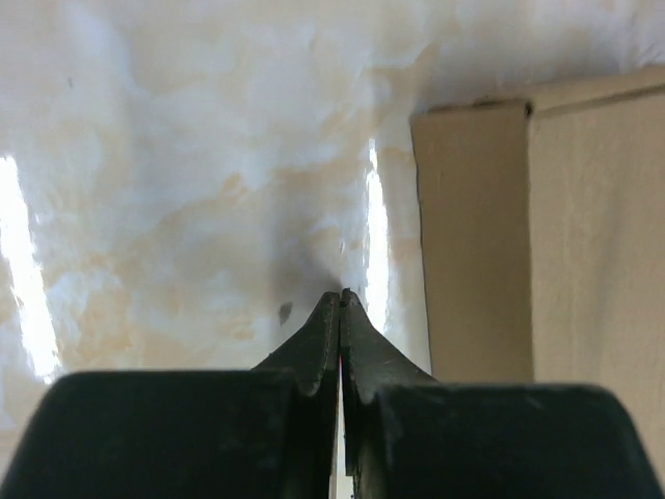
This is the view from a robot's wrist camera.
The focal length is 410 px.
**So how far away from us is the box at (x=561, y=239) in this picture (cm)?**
11.8 cm

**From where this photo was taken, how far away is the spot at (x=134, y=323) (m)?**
0.134 m

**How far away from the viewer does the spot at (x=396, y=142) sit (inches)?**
5.7 in

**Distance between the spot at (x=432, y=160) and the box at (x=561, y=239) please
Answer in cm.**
4.8 cm

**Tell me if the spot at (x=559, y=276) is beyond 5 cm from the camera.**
yep

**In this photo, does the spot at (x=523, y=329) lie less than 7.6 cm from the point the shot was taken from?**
nope

